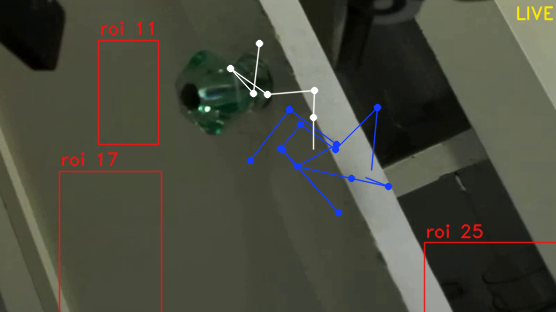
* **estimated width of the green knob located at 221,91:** 3.4 cm
